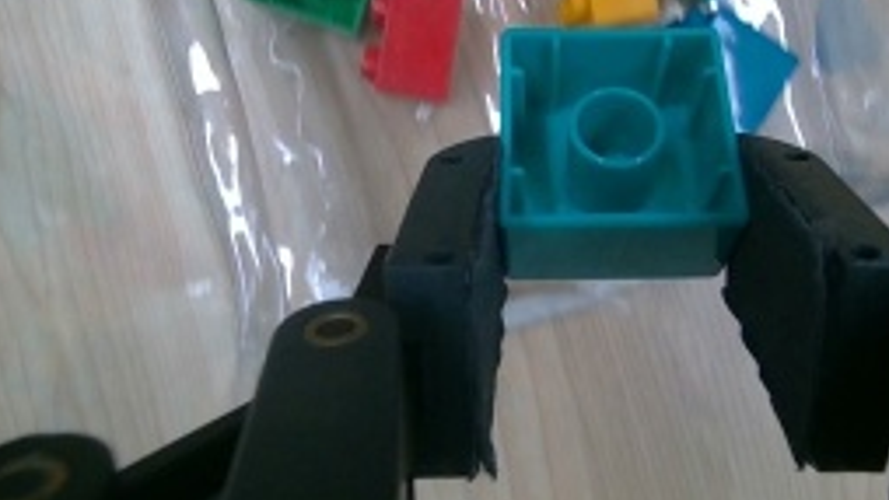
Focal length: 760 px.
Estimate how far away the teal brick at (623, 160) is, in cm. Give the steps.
Physical span ~ 3.1 cm
Opposite edges: (623, 29), (623, 277)
Apparent span = 277 - 29 = 248 px
Distance from the camera = focal length * physical span / apparent span = 760 * 3.1 / 248 = 9.5 cm
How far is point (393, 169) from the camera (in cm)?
23.2
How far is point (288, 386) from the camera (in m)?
0.060
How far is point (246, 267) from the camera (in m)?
0.226
